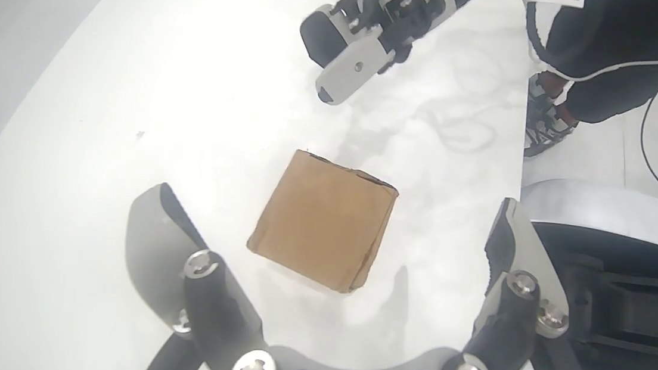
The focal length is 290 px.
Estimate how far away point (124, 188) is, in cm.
28.9
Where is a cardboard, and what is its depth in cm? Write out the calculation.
Pixel: (322, 224)
Opposite edges: (272, 194), (379, 245)
Apparent span = √((379 - 272)² + (245 - 194)²) = 119 px
Real span ≈ 8.4 cm
Depth = focal length · real span / apparent span = 290 · 8.4 / 119 = 20.5 cm
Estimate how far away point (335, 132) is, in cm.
31.5
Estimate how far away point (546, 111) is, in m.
0.980
